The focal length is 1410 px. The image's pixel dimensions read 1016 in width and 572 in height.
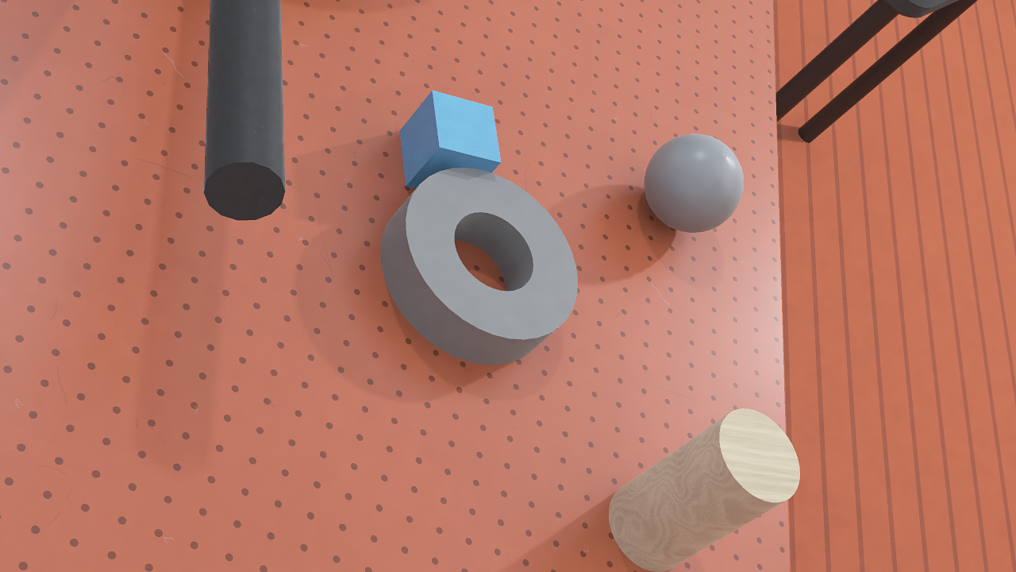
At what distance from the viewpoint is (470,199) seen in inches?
19.64

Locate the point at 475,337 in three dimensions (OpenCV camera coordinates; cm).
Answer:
(-1.1, 1.7, 47.4)

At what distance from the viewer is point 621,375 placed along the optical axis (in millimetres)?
522

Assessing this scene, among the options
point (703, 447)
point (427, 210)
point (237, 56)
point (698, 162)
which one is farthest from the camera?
point (698, 162)

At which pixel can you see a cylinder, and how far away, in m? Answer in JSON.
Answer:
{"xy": [704, 490], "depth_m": 0.446}

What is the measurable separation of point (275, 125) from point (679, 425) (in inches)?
8.10

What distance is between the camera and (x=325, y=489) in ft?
1.41

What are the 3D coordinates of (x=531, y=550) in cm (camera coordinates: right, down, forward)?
(0.8, 8.6, 46.0)

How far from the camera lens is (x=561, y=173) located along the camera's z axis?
561 millimetres

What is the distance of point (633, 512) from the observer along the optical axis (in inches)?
18.60

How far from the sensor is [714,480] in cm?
44.2

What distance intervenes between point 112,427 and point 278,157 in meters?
0.09

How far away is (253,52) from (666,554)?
0.692 ft

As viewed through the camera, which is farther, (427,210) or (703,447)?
(427,210)

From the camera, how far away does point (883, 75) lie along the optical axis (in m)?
2.03

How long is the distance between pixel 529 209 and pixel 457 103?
0.152 feet

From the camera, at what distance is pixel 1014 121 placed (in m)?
2.54
